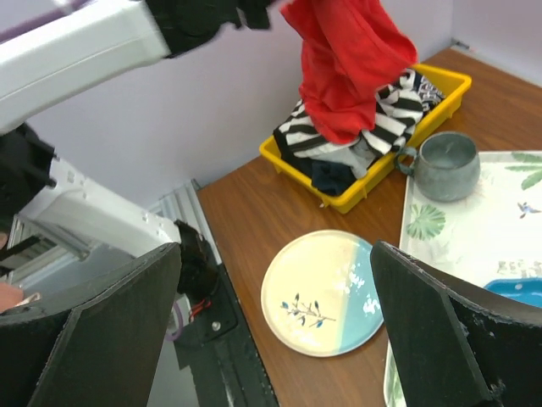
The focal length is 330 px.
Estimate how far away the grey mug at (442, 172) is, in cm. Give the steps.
Physical size ≈ 10.7 cm
Endpoints: (428, 138), (454, 200)
Size in the image = √((454 - 428)² + (200 - 138)²) = 67 px
Depth = focal length · physical size / size in the image = 330 · 10.7 / 67 = 52.7 cm
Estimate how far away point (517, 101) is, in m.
0.640
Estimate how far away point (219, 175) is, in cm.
82.8
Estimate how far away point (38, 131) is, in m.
0.595
